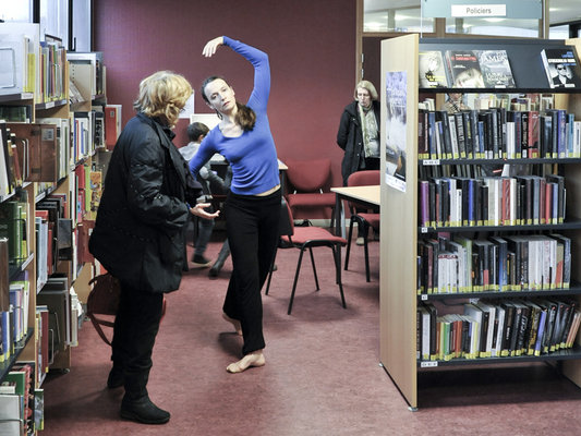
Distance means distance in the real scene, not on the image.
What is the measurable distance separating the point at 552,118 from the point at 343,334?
6.65ft

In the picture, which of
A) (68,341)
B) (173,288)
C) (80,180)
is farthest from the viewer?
(80,180)

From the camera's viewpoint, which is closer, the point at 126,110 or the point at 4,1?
the point at 4,1

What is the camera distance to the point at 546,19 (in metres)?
10.5

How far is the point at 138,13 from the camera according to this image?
9370 mm

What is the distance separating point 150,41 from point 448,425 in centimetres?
662

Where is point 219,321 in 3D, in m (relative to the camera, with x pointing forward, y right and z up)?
(5.83, -0.49, -0.71)

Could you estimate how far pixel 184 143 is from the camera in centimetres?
960

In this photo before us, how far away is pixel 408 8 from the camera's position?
32.5 ft

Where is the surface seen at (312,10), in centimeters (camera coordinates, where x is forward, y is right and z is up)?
(961, 25, 235)

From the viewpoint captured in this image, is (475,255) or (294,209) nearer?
(475,255)

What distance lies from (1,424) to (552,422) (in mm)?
2456

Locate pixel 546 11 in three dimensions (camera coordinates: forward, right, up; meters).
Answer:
(10.52, 3.18, 2.56)

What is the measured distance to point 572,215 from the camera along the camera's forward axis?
4407mm

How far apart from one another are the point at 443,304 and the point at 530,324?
175 cm

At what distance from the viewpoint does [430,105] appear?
19.2ft

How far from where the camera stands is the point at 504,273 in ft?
14.0

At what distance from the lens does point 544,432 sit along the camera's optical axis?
12.7ft

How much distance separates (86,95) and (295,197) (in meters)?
3.56

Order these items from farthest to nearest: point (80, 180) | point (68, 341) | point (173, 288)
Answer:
point (80, 180)
point (68, 341)
point (173, 288)

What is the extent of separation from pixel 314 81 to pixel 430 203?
5.89 m

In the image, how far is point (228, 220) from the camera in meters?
4.68
